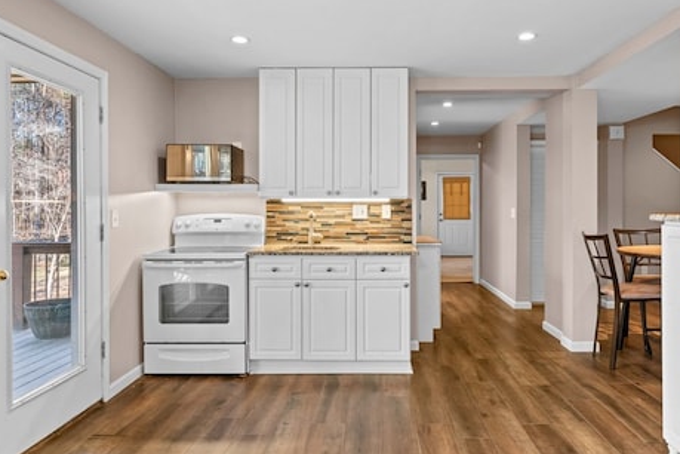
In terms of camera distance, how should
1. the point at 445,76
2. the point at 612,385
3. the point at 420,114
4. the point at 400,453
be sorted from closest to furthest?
the point at 400,453 < the point at 612,385 < the point at 445,76 < the point at 420,114

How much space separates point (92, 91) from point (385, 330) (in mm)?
2533

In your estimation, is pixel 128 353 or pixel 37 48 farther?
pixel 128 353

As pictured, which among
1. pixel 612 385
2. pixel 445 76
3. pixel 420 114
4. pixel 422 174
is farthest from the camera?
pixel 422 174

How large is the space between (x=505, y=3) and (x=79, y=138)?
261 cm

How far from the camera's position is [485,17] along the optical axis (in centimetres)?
288

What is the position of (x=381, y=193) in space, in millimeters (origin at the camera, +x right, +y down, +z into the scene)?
(342, -273, 4005)

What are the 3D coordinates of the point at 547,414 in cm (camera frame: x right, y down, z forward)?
(123, 110, 292)

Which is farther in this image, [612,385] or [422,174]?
[422,174]

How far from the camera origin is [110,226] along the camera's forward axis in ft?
11.1

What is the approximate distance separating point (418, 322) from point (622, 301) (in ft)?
5.51

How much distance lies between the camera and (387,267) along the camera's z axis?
371cm

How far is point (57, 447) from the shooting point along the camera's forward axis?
2717 mm

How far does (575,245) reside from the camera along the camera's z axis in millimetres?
4177

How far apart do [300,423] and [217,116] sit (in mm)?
2662

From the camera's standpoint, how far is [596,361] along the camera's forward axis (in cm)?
391

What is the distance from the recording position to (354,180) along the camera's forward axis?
401 cm

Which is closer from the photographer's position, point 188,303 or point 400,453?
point 400,453

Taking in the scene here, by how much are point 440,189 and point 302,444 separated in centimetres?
886

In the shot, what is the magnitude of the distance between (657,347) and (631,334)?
47 cm

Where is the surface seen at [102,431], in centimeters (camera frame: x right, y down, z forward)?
(-130, 112, 290)

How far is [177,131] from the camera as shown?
4388 mm

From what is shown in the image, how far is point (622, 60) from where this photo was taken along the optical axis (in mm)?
3355
